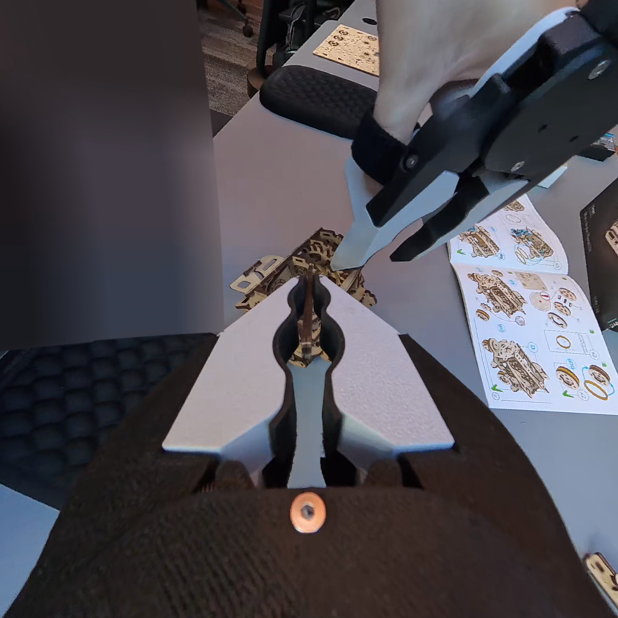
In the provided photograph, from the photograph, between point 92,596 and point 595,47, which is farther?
point 595,47

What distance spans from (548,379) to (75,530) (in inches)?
13.15

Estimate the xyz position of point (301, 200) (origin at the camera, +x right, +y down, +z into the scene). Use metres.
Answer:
(-0.008, -0.124, 0.340)

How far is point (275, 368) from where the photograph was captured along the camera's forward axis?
84mm

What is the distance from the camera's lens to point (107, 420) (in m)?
0.193

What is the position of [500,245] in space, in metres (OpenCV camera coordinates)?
(0.218, -0.072, 0.335)

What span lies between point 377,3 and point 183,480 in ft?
0.594

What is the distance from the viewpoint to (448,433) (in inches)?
2.62

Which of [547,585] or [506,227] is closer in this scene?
[547,585]

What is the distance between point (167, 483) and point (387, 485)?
0.138ft

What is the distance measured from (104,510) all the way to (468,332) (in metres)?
0.294

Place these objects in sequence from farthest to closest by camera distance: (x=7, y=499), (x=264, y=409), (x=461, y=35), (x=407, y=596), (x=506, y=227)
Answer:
(x=506, y=227) → (x=7, y=499) → (x=461, y=35) → (x=264, y=409) → (x=407, y=596)

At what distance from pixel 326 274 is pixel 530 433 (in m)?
0.210

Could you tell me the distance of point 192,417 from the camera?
71 mm

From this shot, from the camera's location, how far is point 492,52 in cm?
12.1

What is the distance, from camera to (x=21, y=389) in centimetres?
19.5

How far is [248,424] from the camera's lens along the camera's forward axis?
0.069 meters

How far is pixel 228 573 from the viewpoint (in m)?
0.045

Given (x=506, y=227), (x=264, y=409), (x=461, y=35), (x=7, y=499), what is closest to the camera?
(x=264, y=409)

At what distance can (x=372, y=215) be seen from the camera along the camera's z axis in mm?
154

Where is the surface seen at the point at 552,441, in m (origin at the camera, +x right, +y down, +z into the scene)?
(0.196, 0.106, 0.240)

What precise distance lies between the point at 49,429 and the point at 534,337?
0.389 m

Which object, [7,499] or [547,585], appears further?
[7,499]
